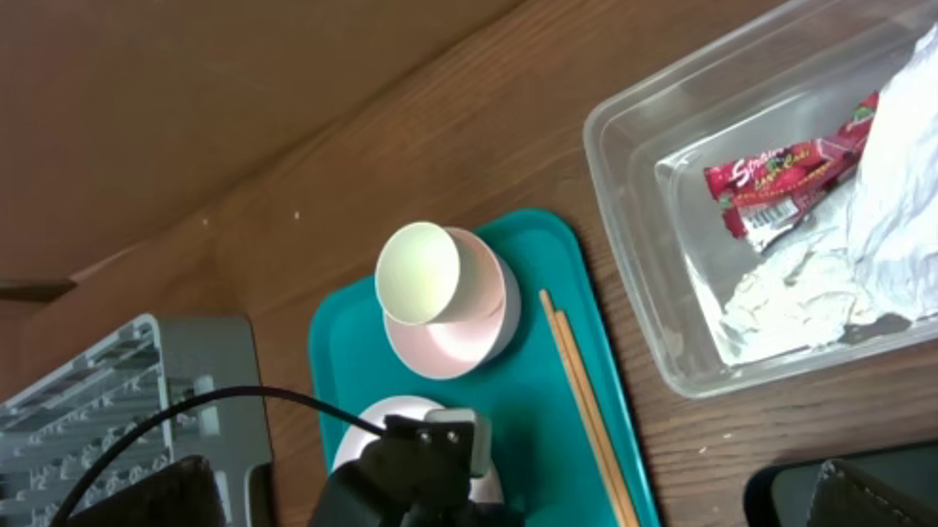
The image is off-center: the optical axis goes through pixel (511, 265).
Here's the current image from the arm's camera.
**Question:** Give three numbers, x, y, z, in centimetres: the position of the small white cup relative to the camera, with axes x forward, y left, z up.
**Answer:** (45.0, 5.4, -1.4)

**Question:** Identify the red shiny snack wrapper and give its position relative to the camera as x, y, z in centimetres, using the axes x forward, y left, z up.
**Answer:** (38.0, -15.9, 4.9)

